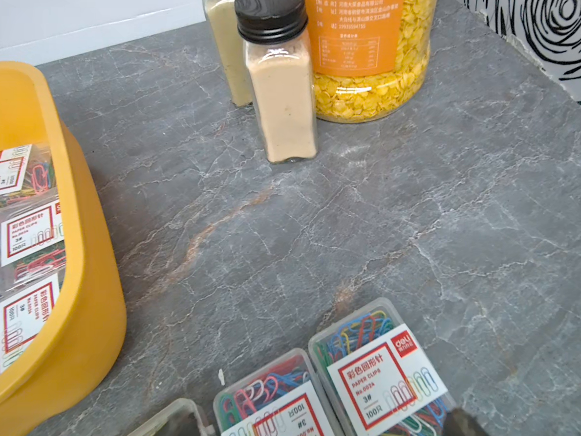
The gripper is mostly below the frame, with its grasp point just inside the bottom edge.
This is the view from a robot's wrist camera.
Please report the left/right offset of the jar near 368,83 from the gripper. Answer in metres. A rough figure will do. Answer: right: 0.03
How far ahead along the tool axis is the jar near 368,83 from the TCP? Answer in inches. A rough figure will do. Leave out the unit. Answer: 8
